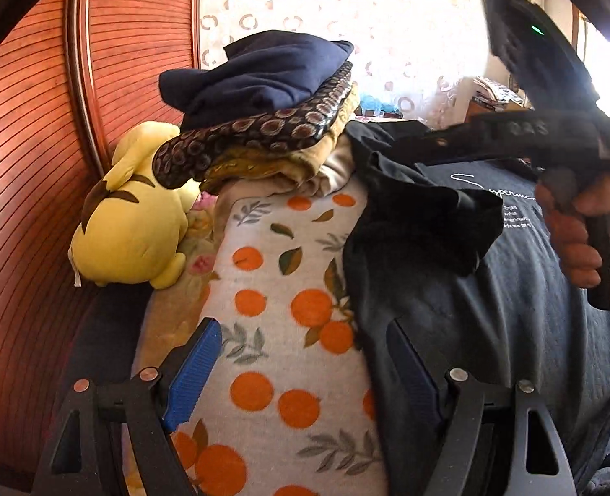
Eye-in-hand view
> Locate a plush toy and estimate the distance from the camera (mm).
(133, 231), 330 millimetres
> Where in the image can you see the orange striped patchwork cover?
Can't see any orange striped patchwork cover.
> What distance separates the dark T-shirt at pixel (497, 293) from the camera, in mm? Roughly is fine.
146 millimetres.
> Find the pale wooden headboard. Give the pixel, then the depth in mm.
No pale wooden headboard in view.
